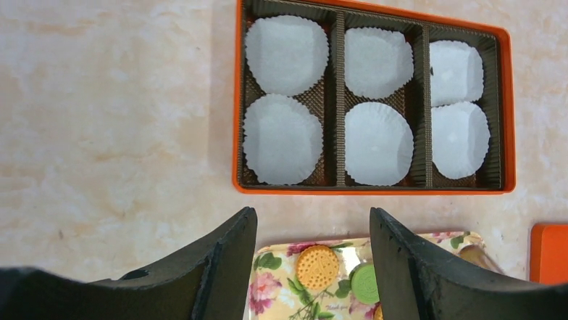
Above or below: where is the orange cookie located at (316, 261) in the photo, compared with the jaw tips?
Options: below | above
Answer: below
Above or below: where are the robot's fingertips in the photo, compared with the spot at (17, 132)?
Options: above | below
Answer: below
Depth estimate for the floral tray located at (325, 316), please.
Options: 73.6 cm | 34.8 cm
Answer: 34.8 cm
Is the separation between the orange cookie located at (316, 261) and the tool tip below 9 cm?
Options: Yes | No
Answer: No
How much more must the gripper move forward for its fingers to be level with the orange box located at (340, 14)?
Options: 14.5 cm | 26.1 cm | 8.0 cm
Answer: 26.1 cm
